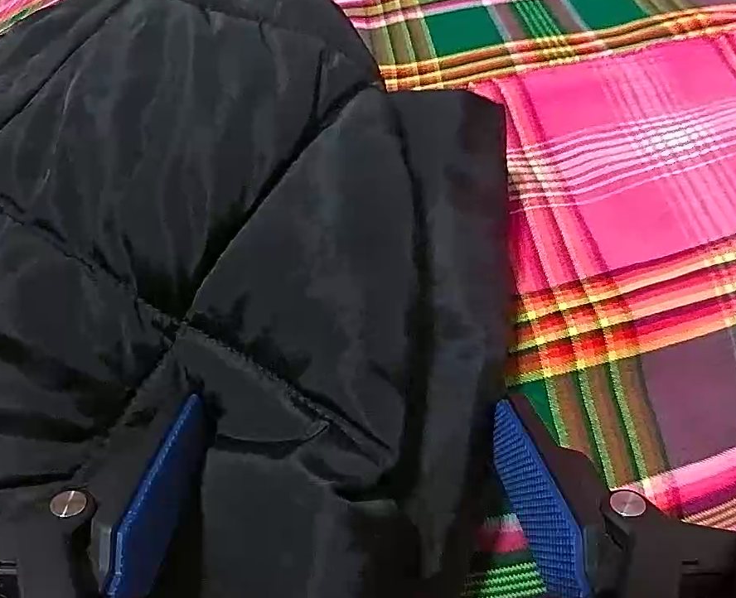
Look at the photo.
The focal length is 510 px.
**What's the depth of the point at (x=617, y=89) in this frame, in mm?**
178 mm

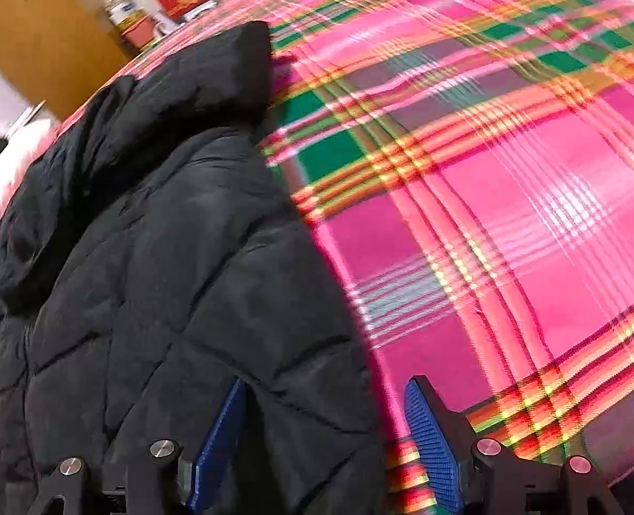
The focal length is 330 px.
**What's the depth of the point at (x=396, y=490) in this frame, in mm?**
97 mm

